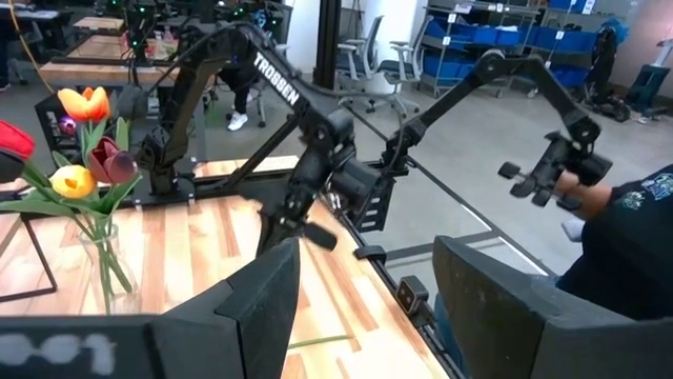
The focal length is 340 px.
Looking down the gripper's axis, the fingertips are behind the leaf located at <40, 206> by 224 mm.
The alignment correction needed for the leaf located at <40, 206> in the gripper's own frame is 319 mm to the left and 77 mm down.
